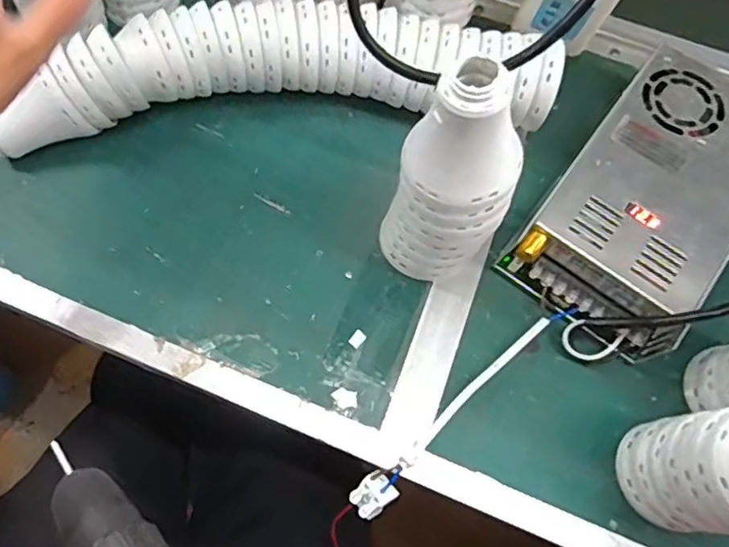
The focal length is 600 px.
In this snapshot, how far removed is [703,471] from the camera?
34.4 cm

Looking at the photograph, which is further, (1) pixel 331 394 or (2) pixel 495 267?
(2) pixel 495 267

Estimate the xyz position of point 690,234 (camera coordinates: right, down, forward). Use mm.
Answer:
(210, -26, 432)

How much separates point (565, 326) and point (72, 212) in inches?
14.31

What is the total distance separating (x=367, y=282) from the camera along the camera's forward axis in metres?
0.43

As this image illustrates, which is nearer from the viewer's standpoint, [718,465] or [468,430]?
[718,465]

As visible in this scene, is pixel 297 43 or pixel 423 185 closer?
pixel 423 185

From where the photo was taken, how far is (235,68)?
42.9 cm

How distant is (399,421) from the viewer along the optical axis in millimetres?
404

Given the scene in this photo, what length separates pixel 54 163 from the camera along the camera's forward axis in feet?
1.42

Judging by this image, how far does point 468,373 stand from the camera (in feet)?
1.39

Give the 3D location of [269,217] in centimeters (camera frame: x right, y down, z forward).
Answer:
(-7.3, -4.2, 44.2)

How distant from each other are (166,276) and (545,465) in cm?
28.7

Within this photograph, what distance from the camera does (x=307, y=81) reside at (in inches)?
17.71

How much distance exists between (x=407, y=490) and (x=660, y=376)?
0.76 m

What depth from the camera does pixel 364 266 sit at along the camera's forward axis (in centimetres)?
44.0

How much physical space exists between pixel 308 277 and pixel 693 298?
0.25 metres

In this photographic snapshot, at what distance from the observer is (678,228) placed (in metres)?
0.43

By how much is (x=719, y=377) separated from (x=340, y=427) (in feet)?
0.80

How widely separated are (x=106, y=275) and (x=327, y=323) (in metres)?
0.16

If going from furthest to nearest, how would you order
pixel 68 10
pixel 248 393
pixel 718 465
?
pixel 248 393, pixel 718 465, pixel 68 10

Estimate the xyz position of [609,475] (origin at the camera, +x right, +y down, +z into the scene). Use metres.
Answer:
(0.157, 0.133, 0.423)

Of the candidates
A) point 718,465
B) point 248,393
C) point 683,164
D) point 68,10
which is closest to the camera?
point 68,10
